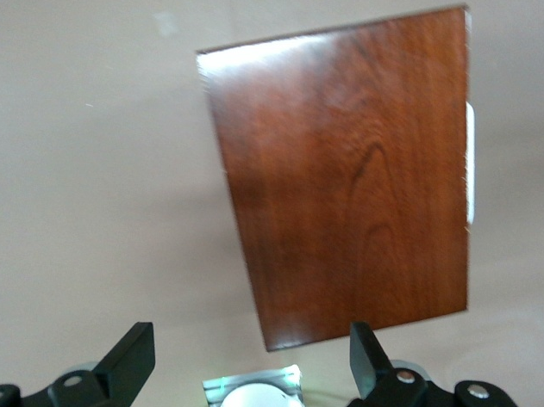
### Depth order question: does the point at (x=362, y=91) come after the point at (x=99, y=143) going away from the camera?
no

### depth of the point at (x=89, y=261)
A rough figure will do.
578 mm

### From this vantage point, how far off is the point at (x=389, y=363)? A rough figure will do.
114 mm

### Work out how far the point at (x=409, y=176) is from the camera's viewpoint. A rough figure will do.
352 mm

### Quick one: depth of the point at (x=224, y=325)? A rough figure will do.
631 mm

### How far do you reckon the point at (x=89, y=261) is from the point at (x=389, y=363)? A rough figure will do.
588 mm

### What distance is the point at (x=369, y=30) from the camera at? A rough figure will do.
311 mm

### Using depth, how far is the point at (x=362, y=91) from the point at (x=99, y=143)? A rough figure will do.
412 mm

